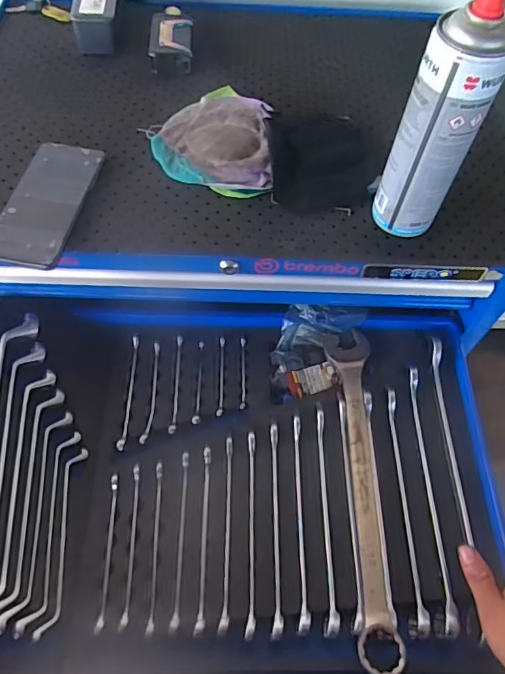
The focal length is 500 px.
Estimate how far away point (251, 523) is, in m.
0.517
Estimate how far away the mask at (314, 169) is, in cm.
56.2
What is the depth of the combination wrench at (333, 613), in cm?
53.1
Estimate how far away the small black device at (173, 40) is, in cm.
65.3
